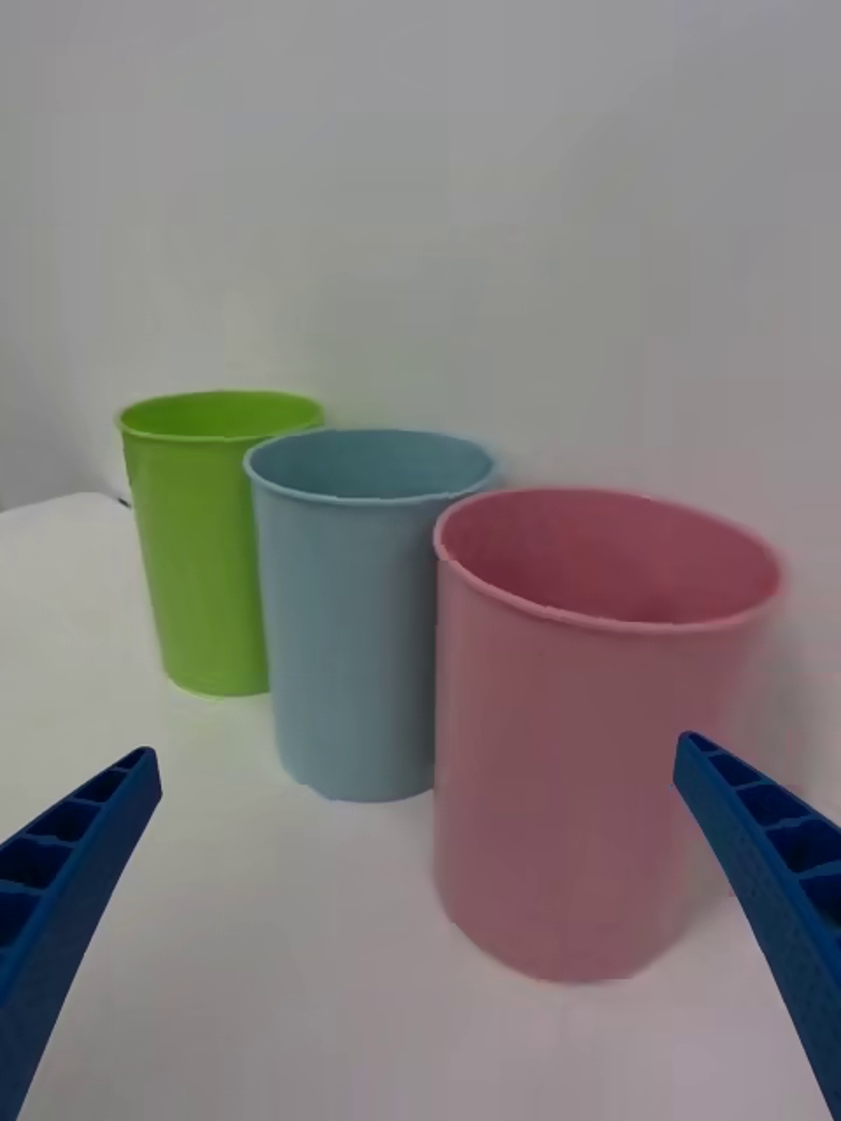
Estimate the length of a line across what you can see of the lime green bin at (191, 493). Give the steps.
Real size ≈ 26.7 cm
Edges: (220, 391), (220, 694)
Size in pixels = 694 - 391 = 303 px
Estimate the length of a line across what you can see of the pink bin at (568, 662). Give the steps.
Real size ≈ 26.1 cm
Edges: (608, 493), (608, 976)
Size in pixels = 976 - 493 = 483 px
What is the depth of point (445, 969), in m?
0.365
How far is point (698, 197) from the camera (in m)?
0.353
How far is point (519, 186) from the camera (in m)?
0.417
